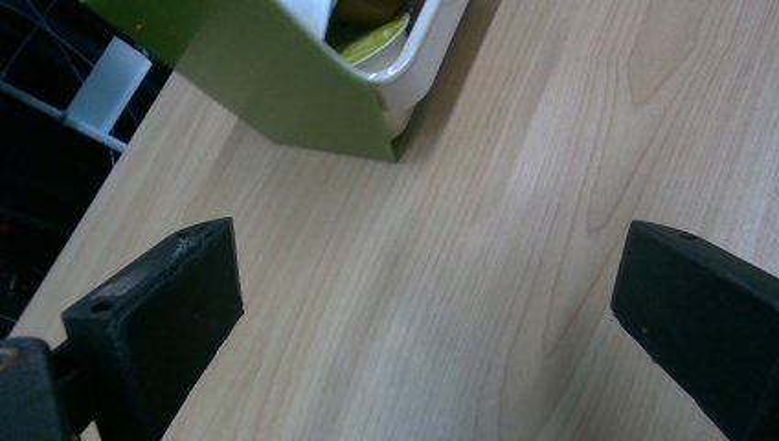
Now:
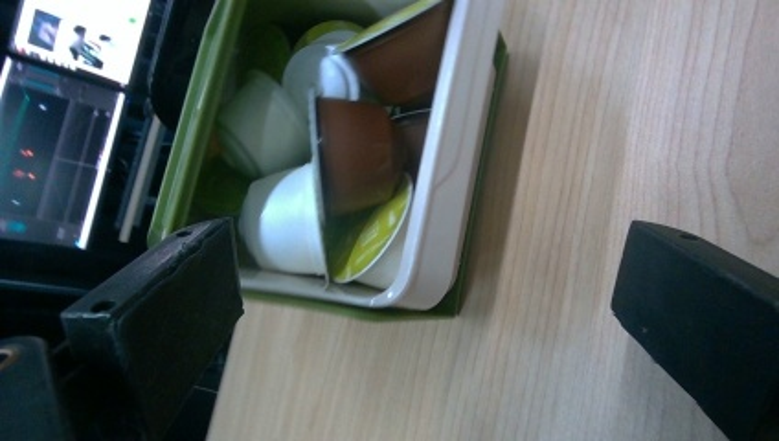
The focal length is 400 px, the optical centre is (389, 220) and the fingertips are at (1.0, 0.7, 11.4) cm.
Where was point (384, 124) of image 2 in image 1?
out of view
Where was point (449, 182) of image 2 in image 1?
[450, 8]
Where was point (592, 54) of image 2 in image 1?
out of view
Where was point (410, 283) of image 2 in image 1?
[408, 67]
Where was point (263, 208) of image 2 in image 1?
out of view
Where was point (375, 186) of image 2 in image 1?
[378, 4]
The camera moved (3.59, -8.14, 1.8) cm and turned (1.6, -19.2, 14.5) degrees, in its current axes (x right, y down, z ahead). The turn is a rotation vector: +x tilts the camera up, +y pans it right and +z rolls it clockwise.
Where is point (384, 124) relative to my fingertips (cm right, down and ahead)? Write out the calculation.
In image 1: out of view, so can't triangulate
Estimated depth ≈ 15.2 cm
Right of the camera = (x − centre x) × depth ÷ focal length = (384 − 389) × 15.2 ÷ 400 = -0.2 cm
Down from the camera = (y − centre y) × depth ÷ focal length = (124 − 220) × 15.2 ÷ 400 = -3.6 cm
Offset = (right, down, depth) − fingertips = (-0.2, -3.6, 15.2) − (1.0, 0.7, 11.4) = (-1.2, -4.3, 3.8) cm
Would closing now pinch that exact spot? no
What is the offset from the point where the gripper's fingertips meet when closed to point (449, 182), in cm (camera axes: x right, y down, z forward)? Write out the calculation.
In image 1: (450, 8)
Lens distortion: small
With the camera's turn undone = (450, 8) rotated by (-1.6, 19.2, -14.5) degrees = (535, -23)
Disparity in y = -23 − 182 = -205 px
Pixels from centre = -23 − 220 = -243 px
Depth = (focal length × move down − pixels from centre × move ahead) ÷ disparity = (400 × (-8.14) − (-243) × 1.8) ÷ (-205) = (-3256 − (-437.4)) ÷ (-205) = -2818.6 ÷ (-205) = 13.7 cm
Right of the camera = (x − centre x) × depth ÷ focal length = (449 − 389) × 13.7 ÷ 400 = 2.1 cm
Down from the camera = (y − centre y) × depth ÷ focal length = (182 − 220) × 13.7 ÷ 400 = -1.3 cm
Offset = (right, down, depth) − fingertips = (2.1, -1.3, 13.7) − (1.0, 0.7, 11.4) = (1.1, -2.0, 2.3) cm
Would closing now pinch that exact spot? no
